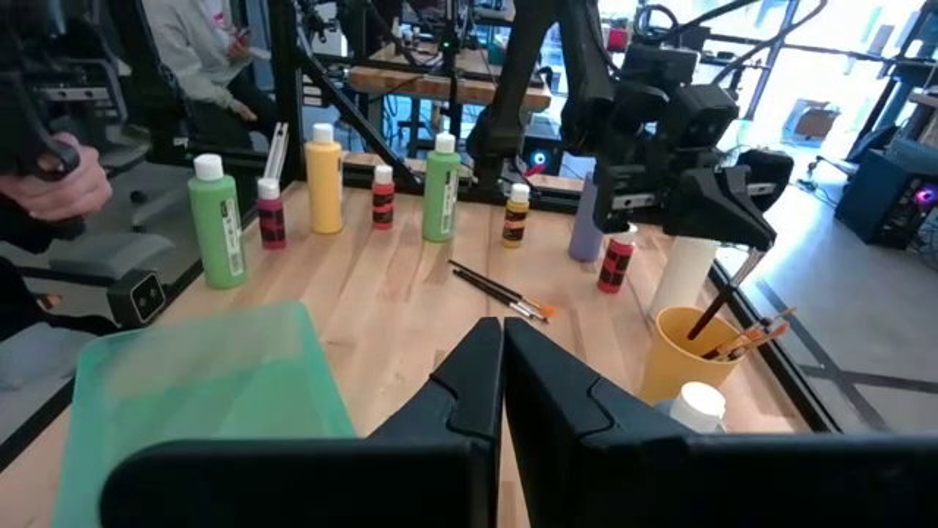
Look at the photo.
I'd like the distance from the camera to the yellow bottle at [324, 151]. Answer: 664 mm
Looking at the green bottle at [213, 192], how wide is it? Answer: 49 mm
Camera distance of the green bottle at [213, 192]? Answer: 533 mm
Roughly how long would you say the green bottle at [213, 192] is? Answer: 163 mm
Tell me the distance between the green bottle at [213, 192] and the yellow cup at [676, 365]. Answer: 515 mm
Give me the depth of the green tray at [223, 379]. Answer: 469 mm
